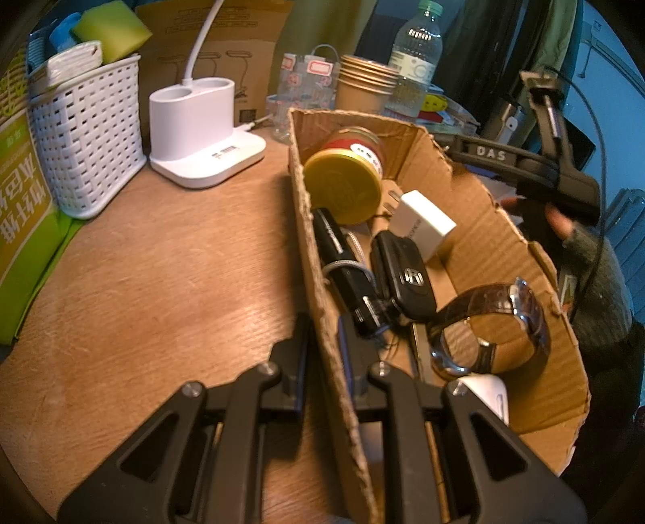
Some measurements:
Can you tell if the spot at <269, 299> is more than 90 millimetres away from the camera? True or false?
True
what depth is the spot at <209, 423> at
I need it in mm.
61 millimetres
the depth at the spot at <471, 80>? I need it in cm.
78.2 centimetres
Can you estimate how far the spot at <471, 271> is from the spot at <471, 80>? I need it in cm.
124.6 centimetres
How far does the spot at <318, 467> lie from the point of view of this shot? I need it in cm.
8.5 centimetres
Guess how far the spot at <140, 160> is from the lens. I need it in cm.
17.6 centimetres
